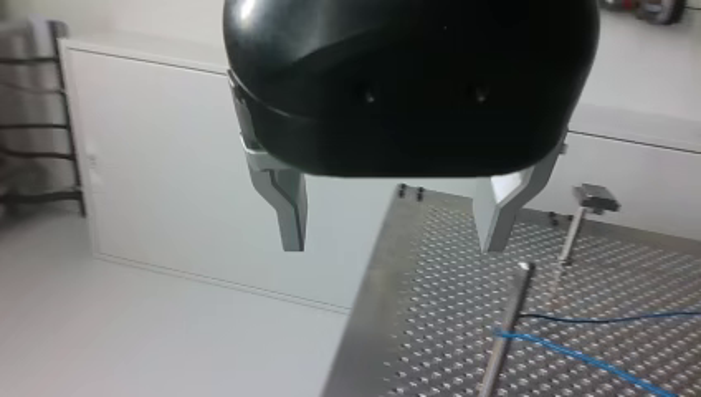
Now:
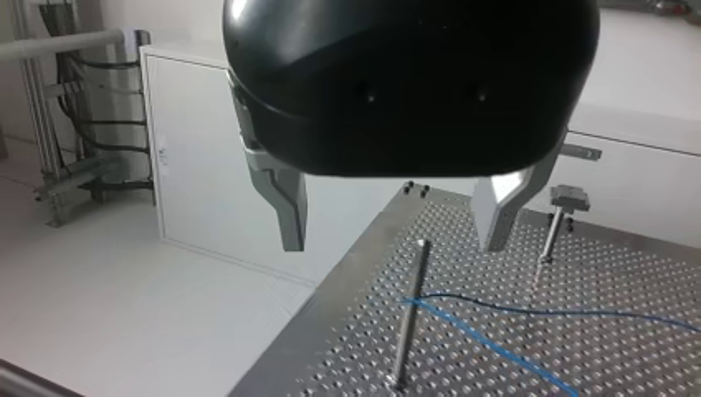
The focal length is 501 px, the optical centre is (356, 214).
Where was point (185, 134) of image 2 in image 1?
[120, 138]
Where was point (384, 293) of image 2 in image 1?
[424, 314]
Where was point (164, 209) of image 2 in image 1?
[97, 221]
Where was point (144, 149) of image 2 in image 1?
[68, 155]
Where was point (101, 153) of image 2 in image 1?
[14, 161]
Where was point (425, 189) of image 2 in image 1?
[420, 191]
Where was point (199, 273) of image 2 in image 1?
[143, 290]
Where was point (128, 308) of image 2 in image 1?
[65, 337]
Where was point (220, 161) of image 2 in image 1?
[162, 166]
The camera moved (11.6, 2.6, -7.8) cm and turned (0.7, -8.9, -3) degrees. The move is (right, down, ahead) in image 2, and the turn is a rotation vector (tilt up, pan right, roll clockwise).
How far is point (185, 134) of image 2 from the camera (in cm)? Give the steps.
Match in image 1: (120, 138)
Lens distortion: small
Without the rotation = (120, 138) rotated by (-0.7, 8.9, 3) degrees = (213, 139)
Parallax in x = 213 - 185 = 28 px
Pixels from centre = 213 - 356 = -143 px
Depth = (focal length × move right - pixels from centre × move ahead) / parallax = (501 × 11.6 - (-143) × (-7.8)) / 28 = (5811.6 - 1115.4) / 28 = 4696.2 / 28 = 167.7 cm
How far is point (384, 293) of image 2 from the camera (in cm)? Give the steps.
Match in image 1: (424, 314)
Lens distortion: small
Without the rotation = (424, 314) rotated by (-0.7, 8.9, 3) degrees = (500, 329)
Parallax in x = 500 - 384 = 116 px
Pixels from centre = 500 - 356 = 144 px
Depth = (focal length × move right - pixels from centre × move ahead) / parallax = (501 × 11.6 - 144 × (-7.8)) / 116 = (5811.6 - (-1123.2)) / 116 = 6934.8 / 116 = 59.8 cm
